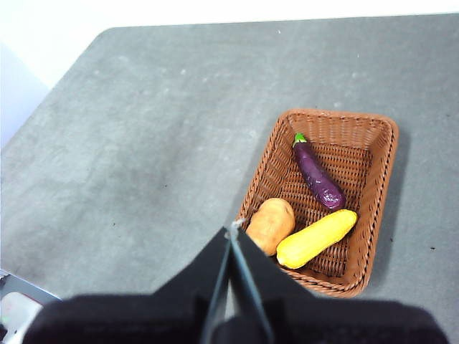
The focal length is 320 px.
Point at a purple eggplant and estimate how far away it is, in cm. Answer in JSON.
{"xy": [318, 176], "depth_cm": 49.1}
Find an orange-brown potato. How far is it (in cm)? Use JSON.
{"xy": [271, 223], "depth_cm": 45.2}
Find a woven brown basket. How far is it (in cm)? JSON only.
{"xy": [380, 157], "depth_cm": 49.2}
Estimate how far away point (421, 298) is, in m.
0.419
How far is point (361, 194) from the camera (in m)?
0.504
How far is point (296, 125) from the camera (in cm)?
57.3
